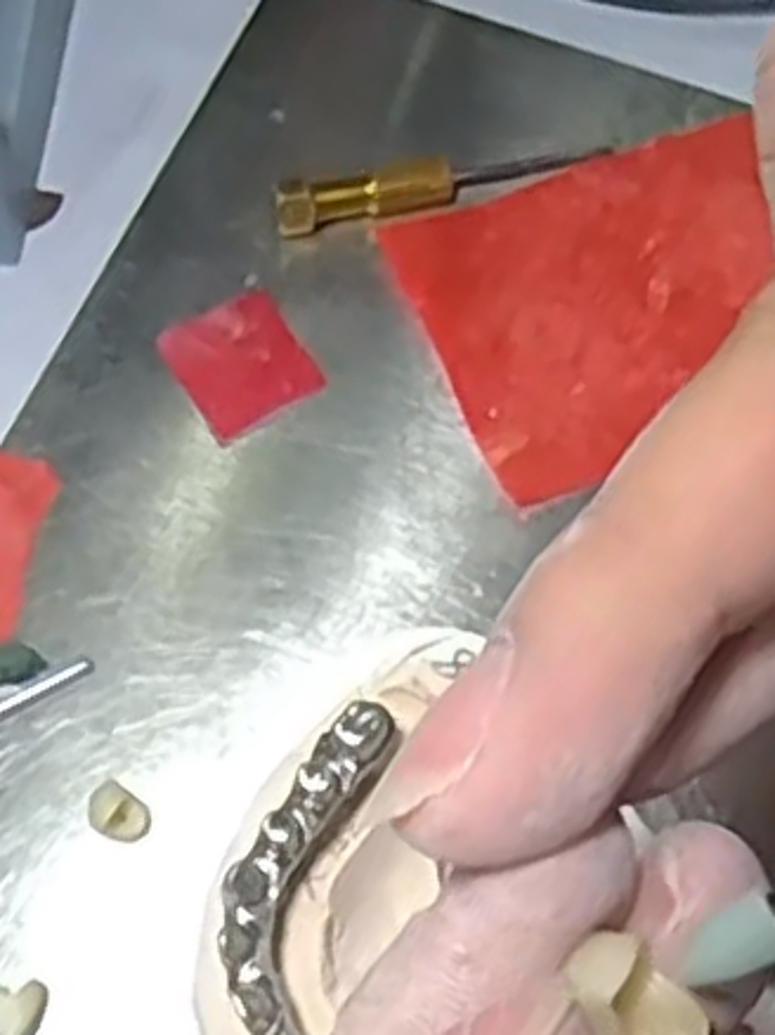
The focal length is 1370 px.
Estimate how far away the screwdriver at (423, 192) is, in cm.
25.5
